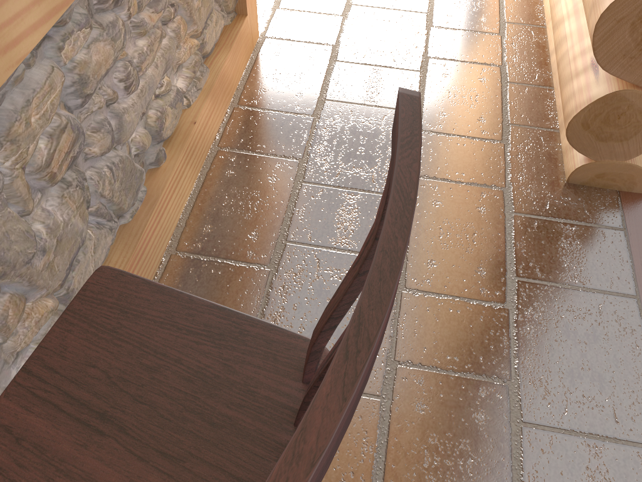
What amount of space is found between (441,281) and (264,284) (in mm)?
612

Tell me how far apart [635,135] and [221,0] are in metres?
1.68

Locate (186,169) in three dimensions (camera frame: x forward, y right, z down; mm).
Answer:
(2063, -499, -266)

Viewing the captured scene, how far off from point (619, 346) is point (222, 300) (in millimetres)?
1297

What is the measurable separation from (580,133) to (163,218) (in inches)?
59.9

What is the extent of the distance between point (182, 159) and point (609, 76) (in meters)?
1.53

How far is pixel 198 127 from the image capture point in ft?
6.95

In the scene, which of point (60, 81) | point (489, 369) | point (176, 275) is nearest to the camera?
point (60, 81)

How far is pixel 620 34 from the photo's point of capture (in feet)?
5.63

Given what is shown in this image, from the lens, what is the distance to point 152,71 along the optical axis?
5.82 feet

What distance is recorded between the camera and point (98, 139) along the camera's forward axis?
151 centimetres

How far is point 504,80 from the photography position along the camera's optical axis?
8.60ft

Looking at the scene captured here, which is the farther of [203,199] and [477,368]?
[203,199]

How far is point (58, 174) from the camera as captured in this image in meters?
1.33

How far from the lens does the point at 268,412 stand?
2.50 ft

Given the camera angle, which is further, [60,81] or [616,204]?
[616,204]

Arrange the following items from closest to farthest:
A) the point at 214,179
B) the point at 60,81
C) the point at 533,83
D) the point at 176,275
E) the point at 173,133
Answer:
the point at 60,81 → the point at 176,275 → the point at 173,133 → the point at 214,179 → the point at 533,83

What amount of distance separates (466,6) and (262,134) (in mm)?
1470

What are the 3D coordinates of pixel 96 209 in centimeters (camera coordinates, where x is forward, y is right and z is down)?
(157, -63, -9)

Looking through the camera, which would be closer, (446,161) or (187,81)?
(187,81)

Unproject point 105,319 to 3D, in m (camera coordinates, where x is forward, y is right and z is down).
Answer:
(0.84, -0.33, 0.12)

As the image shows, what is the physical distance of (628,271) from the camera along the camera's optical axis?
196 cm

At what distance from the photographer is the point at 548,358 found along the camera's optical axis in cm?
175
